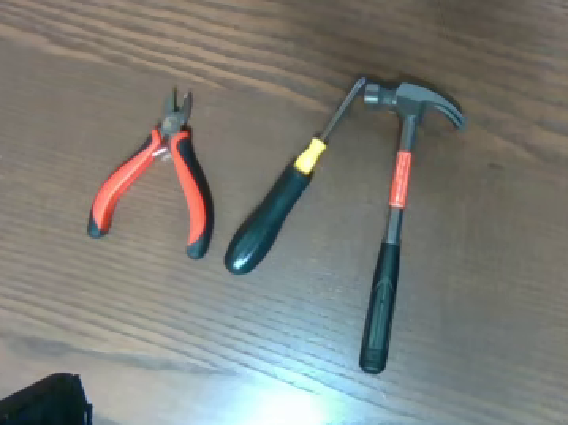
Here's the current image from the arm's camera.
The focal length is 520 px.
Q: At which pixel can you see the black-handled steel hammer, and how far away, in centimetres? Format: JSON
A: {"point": [388, 256], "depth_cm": 32}
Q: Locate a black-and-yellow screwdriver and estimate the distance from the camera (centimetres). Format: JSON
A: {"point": [279, 212], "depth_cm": 33}
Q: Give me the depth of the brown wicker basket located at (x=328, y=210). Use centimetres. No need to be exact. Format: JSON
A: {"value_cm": null}
